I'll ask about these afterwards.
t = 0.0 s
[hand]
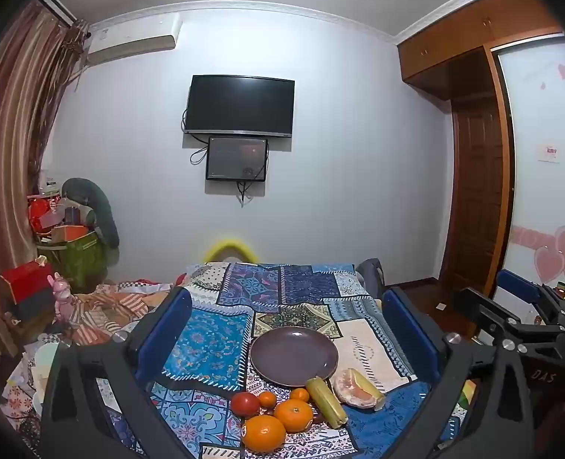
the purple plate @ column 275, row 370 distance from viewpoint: 413 mm
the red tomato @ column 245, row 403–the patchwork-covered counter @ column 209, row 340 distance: 215 mm
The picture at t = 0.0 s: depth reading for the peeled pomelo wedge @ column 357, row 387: 338 mm
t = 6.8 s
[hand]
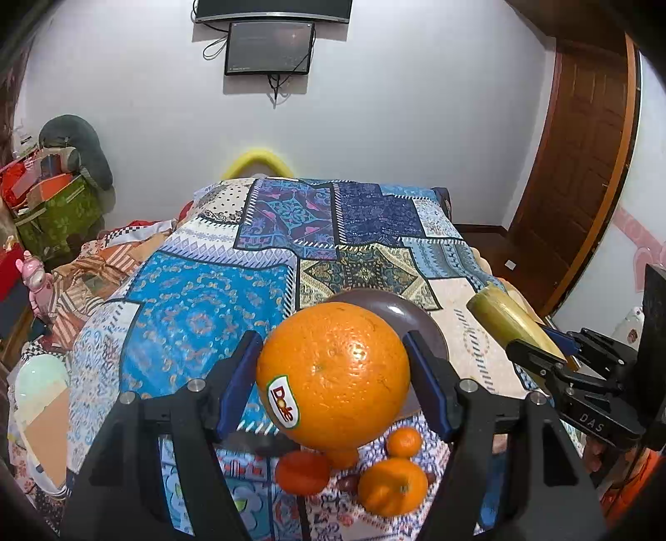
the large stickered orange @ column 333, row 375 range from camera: 83 mm
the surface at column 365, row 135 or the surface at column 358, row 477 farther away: the surface at column 365, row 135
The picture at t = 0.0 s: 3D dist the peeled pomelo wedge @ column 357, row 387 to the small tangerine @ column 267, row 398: 168 mm
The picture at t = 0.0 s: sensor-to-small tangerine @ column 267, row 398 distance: 317 mm
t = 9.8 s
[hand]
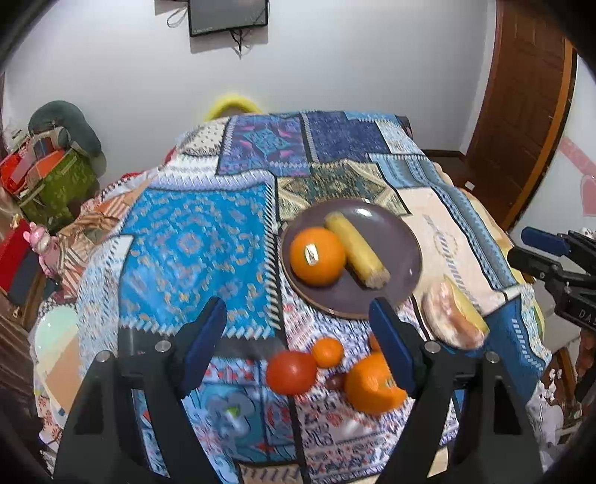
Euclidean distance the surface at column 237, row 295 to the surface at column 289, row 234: 106 mm
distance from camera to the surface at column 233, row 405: 169 mm
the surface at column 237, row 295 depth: 268 mm
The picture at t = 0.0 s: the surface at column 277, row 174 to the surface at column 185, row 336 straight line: 1265 mm
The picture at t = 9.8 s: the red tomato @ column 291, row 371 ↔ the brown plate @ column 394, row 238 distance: 234 mm
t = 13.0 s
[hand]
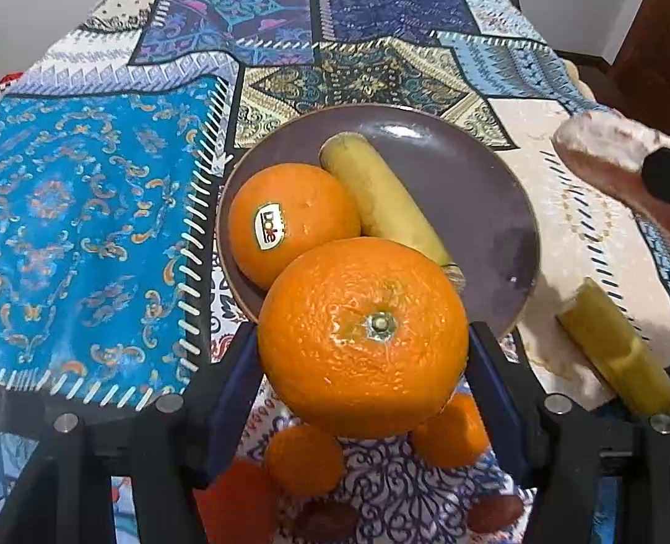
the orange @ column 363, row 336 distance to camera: 92 mm
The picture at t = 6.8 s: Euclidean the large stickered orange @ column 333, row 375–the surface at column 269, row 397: 27 mm
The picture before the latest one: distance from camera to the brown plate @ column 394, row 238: 317 mm
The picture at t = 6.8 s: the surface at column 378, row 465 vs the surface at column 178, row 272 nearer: the surface at column 378, row 465
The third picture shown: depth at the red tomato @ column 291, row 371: 178 mm
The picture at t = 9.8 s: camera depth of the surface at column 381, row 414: 166 mm
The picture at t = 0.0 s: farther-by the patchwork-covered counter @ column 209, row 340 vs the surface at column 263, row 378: 84 mm
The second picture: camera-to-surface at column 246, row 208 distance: 499 mm
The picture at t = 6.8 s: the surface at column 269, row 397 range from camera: 86 mm
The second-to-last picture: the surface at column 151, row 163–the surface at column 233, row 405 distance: 1459 mm
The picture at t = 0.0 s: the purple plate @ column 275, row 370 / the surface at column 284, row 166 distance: 1336 mm
